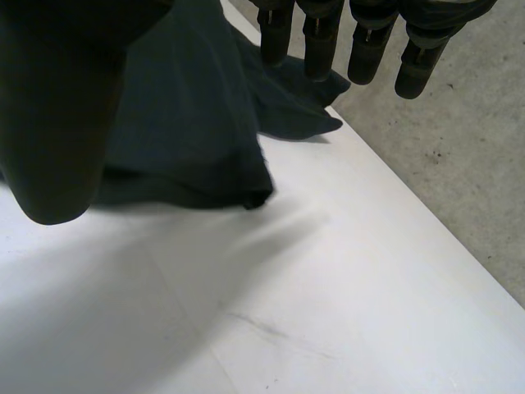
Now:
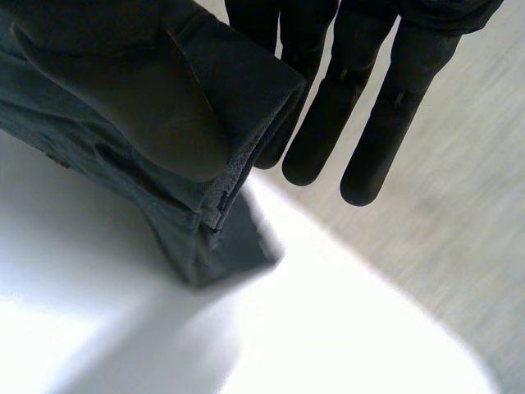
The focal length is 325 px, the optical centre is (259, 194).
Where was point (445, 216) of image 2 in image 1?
out of view
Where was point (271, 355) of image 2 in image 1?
[409, 318]
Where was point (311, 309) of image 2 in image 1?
[436, 287]
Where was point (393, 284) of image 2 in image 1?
[509, 285]
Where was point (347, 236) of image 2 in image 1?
[463, 225]
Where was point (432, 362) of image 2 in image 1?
out of view
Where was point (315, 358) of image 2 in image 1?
[446, 333]
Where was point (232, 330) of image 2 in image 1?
[375, 285]
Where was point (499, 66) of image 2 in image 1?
out of view
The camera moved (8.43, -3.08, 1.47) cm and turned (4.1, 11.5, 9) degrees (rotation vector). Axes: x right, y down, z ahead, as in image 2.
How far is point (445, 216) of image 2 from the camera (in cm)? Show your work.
Match in image 1: out of view, so can't triangulate
Depth ≈ 54.8 cm
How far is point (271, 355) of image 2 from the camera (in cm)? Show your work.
Match in image 1: (409, 318)
Lens distortion: small
Without the rotation = (409, 318) rotated by (-4.1, -11.5, -9) degrees = (357, 316)
Parallax in x = 357 − 271 = 86 px
Pixels from centre = 357 − 259 = 98 px
Depth = (focal length × move right − pixels from centre × move ahead) / parallax = (325 × 8.43 − 98 × 1.47) / 86 = (2739.75 − 144.06) / 86 = 2595.69 / 86 = 30.2 cm
